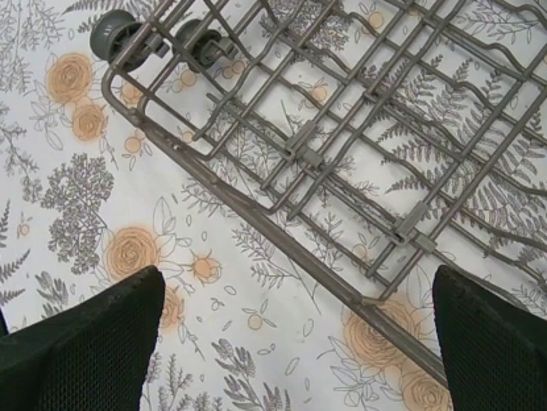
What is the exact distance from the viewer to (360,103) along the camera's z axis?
1.030 ft

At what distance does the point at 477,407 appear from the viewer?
0.352 ft

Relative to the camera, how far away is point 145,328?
0.133m

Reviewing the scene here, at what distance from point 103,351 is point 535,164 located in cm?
26.3

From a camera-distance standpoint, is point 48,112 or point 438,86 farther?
point 48,112

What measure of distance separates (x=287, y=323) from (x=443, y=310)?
0.618ft

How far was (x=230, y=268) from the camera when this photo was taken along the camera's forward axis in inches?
13.02

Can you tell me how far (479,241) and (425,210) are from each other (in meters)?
0.035

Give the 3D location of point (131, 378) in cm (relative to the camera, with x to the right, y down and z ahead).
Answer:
(-3.3, 4.1, 12.3)

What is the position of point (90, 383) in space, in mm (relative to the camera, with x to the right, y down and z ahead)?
(-35, 34, 100)

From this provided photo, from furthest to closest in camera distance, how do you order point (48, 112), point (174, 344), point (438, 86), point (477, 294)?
point (48, 112) > point (174, 344) > point (438, 86) > point (477, 294)

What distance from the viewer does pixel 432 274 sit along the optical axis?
0.293 meters

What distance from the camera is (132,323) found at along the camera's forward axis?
0.406ft

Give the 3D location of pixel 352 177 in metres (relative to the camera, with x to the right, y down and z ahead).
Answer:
(0.049, -0.017, 0.317)

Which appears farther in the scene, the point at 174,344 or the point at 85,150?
the point at 85,150

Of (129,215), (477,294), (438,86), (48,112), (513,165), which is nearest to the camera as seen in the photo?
(477,294)

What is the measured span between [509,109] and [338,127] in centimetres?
10.1

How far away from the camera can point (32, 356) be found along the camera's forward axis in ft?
0.276

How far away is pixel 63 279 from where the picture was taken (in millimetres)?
365

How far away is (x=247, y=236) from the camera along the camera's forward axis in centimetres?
33.1

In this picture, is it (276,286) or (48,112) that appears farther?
(48,112)

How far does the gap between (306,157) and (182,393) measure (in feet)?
0.545

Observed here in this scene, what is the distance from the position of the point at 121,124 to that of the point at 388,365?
242mm
